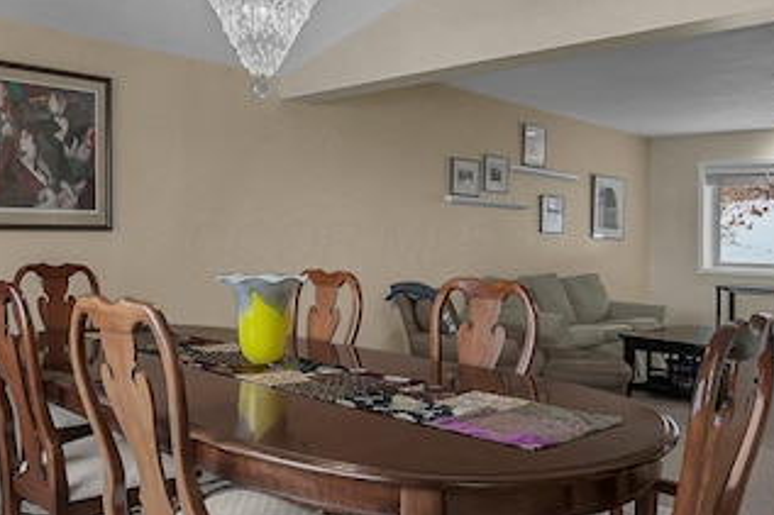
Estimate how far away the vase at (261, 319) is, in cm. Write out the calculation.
Edge pixels: (262, 273), (262, 366)
True span: about 28.3 cm
Span in the image = 366 - 273 = 93 px
Focal length: about 780 px
Distance from the camera = focal length * true span / span in the image = 780 * 28.3 / 93 = 237.4 cm
